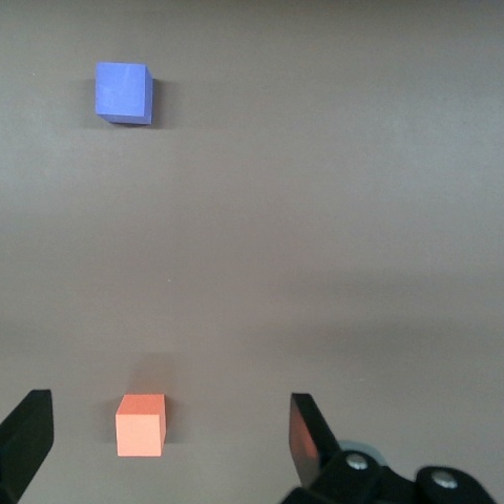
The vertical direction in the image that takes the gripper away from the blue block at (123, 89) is down.
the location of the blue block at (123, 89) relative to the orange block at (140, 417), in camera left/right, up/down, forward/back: 9 millimeters left, 421 millimeters up and 73 millimeters back
